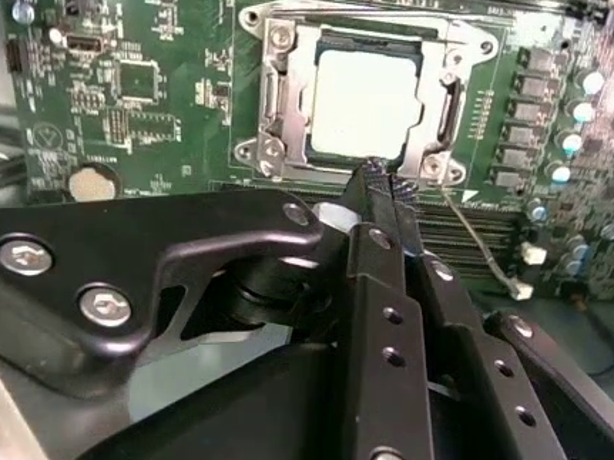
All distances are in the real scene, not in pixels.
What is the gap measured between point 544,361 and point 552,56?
15.7cm

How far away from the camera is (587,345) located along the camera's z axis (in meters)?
0.253

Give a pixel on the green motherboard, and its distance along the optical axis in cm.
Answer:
(137, 87), 23.6 cm

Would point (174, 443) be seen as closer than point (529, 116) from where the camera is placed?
Yes

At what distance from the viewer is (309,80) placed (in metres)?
0.226

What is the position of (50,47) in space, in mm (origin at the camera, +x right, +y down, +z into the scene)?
(-102, -73, 230)

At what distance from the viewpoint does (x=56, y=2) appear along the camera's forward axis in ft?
0.726

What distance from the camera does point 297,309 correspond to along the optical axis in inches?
4.40

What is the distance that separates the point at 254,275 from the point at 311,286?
0.038 ft

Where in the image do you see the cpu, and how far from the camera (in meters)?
(363, 104), 0.229 meters

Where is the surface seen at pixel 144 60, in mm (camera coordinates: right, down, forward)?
(-65, -68, 231)

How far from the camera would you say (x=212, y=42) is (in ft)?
0.744

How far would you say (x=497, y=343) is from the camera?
0.322 feet

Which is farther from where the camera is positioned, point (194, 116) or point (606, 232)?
point (606, 232)

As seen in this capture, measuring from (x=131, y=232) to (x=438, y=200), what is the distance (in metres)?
0.194

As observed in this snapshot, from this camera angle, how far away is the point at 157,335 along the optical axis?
0.094 metres

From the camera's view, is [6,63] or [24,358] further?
[6,63]

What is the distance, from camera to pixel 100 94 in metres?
0.238

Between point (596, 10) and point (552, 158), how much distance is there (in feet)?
0.213
